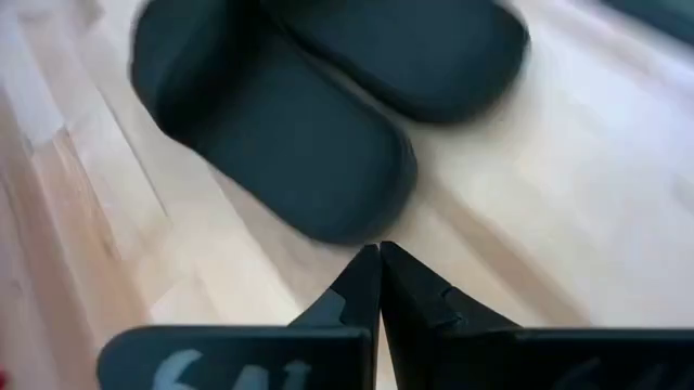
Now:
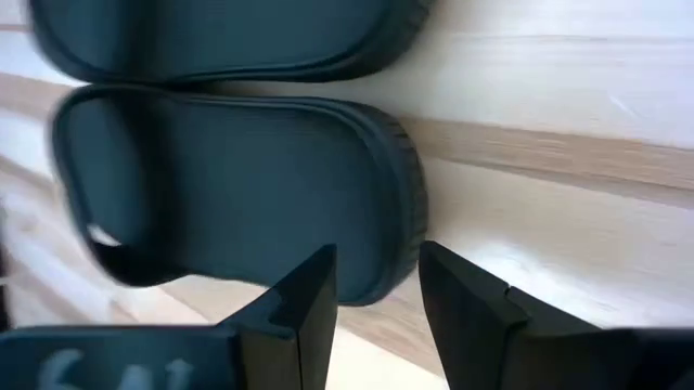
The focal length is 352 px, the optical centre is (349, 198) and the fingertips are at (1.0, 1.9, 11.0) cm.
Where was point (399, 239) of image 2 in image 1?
[365, 224]
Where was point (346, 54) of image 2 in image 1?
[424, 98]
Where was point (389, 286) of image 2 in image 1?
[330, 244]
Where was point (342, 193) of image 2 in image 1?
[351, 179]
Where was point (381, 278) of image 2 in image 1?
[331, 239]
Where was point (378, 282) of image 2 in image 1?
[328, 240]
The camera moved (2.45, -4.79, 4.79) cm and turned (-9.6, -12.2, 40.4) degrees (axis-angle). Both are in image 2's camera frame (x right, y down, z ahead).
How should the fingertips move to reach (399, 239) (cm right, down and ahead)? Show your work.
Match in image 1: (365, 224)
Lens distortion: small
Corrected for the turn = (365, 224) rotated by (9.6, 12.2, -40.4) degrees = (429, 126)
Parallax in y = 126 − 239 = -113 px
Pixels from centre = 126 − 198 = -72 px
Depth = (focal length × move down − pixels from centre × move ahead) ÷ parallax = (352 × (-4.79) − (-72) × 4.79) ÷ (-113) = (-1686.08 − (-344.88)) ÷ (-113) = -1341.2 ÷ (-113) = 11.9 cm
Right of the camera = (x − centre x) × depth ÷ focal length = (399 − 349) × 11.9 ÷ 352 = 1.7 cm
Down from the camera = (y − centre y) × depth ÷ focal length = (239 − 198) × 11.9 ÷ 352 = 1.4 cm
From the fingertips = (right, down, depth) − fingertips = (1.7, 1.4, 11.9) − (1.0, 1.9, 11.0) = (0.7, -0.5, 0.9) cm
Between the fingers? maybe
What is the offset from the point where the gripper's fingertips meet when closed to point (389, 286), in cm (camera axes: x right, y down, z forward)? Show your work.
Match in image 1: (330, 244)
Lens distortion: small
Corrected for the turn = (330, 244) rotated by (9.6, 12.2, -40.4) degrees = (414, 165)
Parallax in y = 165 − 286 = -121 px
Pixels from centre = 165 − 198 = -33 px
Depth = (focal length × move down − pixels from centre × move ahead) ÷ parallax = (352 × (-4.79) − (-33) × 4.79) ÷ (-121) = (-1686.08 − (-158.07)) ÷ (-121) = -1528.01 ÷ (-121) = 12.6 cm
Right of the camera = (x − centre x) × depth ÷ focal length = (389 − 349) × 12.6 ÷ 352 = 1.4 cm
Down from the camera = (y − centre y) × depth ÷ focal length = (286 − 198) × 12.6 ÷ 352 = 3.1 cm
From the fingertips = (right, down, depth) − fingertips = (1.4, 3.1, 12.6) − (1.0, 1.9, 11.0) = (0.4, 1.2, 1.6) cm
Between the fingers? maybe
